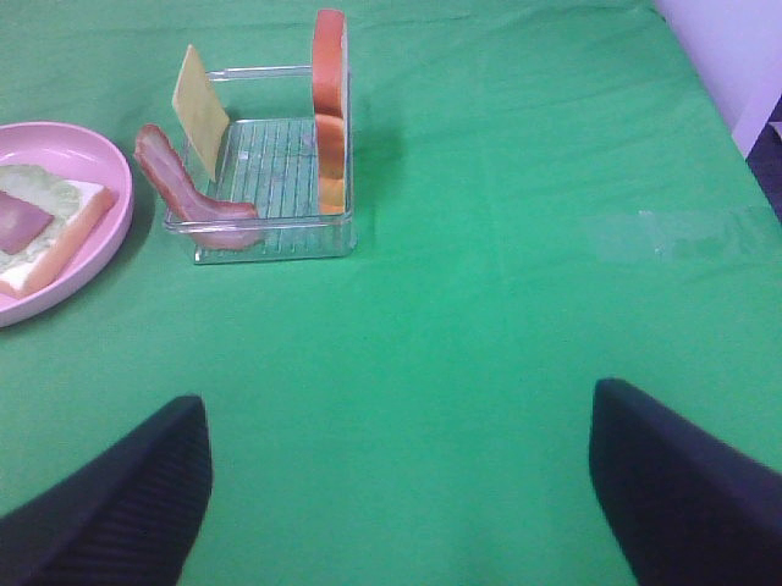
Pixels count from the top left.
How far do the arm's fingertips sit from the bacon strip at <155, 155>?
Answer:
The bacon strip at <155, 155> lies roughly 35.9 cm from the fingertips.
